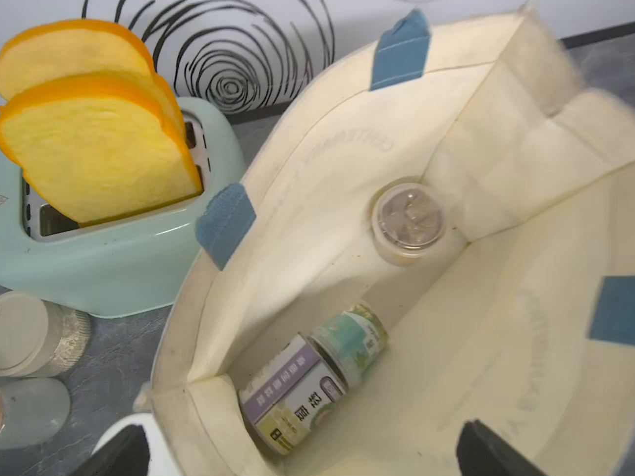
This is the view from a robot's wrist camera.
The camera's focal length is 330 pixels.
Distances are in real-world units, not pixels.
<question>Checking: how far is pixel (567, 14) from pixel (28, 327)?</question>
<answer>30.3 inches</answer>
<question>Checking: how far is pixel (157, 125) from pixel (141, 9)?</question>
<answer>9.2 inches</answer>
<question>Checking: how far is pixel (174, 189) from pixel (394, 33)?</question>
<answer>7.3 inches</answer>
